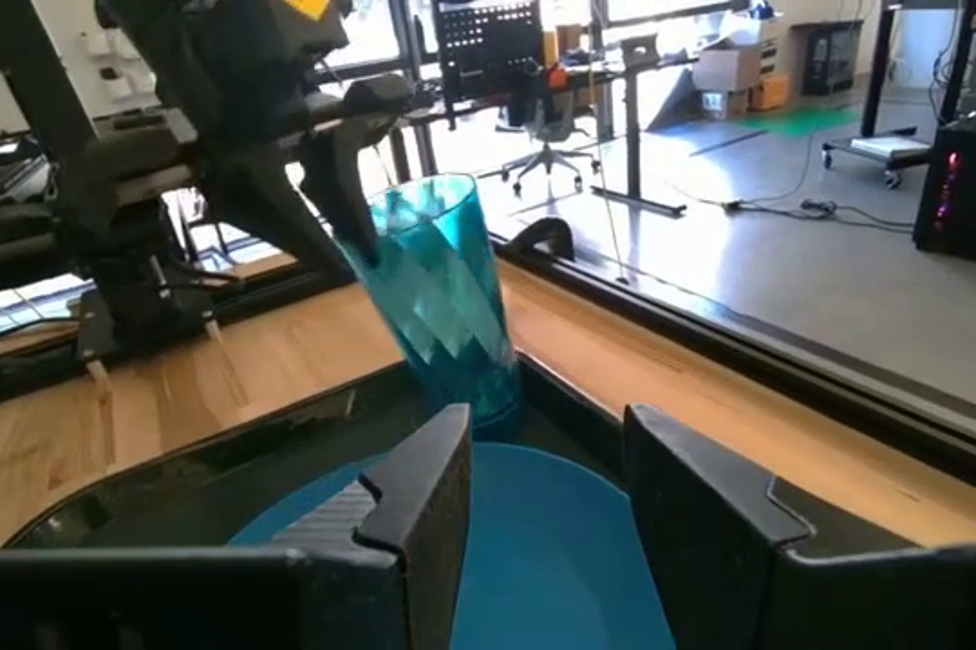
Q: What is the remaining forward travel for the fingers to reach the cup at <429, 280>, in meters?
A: Looks like 0.218 meters.
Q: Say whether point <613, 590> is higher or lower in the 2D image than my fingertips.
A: Point <613, 590> is lower in the 2D image.
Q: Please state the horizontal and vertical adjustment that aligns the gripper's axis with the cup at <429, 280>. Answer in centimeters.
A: The gripper should go 4.9 centimeters to the left and 3.5 centimeters down.
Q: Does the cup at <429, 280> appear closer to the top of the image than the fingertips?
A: Yes.
